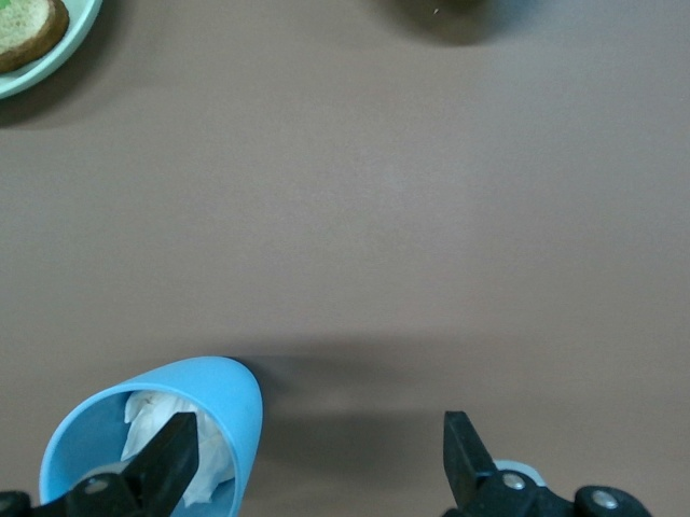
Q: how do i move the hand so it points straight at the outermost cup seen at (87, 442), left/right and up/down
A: left by 0.109 m and down by 0.022 m
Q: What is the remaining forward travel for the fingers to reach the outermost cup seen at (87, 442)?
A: 0.023 m
